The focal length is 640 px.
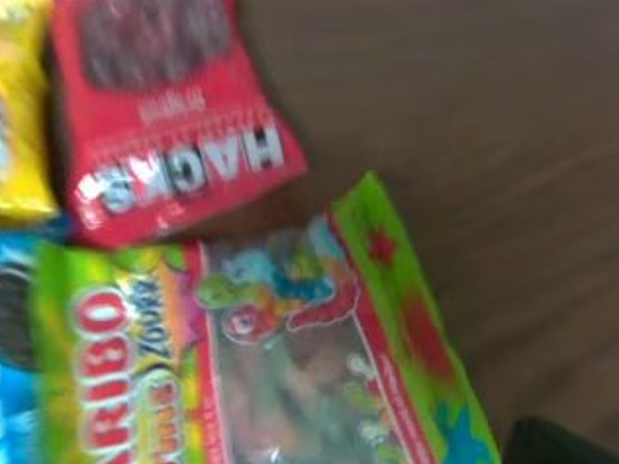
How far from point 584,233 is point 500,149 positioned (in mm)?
53

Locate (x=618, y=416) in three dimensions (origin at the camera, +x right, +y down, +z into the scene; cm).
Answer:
(11.8, 7.2, 27.4)

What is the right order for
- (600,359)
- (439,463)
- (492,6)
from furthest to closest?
(492,6), (600,359), (439,463)

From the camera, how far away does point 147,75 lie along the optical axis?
304 millimetres

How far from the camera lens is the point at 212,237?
0.293m

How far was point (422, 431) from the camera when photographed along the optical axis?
9.72 inches

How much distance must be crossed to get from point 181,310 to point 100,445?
6.2 centimetres

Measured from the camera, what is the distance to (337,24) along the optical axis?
1.164ft

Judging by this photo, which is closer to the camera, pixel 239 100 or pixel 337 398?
pixel 337 398

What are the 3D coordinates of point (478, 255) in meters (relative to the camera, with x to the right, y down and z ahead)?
(0.072, 0.010, 0.300)

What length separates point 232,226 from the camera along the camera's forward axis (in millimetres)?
298

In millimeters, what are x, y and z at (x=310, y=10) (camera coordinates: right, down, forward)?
(-1, -122, 359)

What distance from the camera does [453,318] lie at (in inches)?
11.31

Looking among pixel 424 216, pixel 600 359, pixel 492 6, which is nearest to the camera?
pixel 600 359

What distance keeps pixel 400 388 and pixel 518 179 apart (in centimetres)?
12.2

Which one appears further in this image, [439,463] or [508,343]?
[508,343]

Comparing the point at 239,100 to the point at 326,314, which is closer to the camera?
the point at 326,314

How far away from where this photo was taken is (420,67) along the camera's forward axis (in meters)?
0.343

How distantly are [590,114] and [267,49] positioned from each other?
161 millimetres

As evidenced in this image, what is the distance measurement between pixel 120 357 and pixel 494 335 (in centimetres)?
15.6

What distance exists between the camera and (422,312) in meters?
0.263

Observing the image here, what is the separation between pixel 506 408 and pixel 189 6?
23.6 centimetres

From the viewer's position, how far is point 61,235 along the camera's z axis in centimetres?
27.0
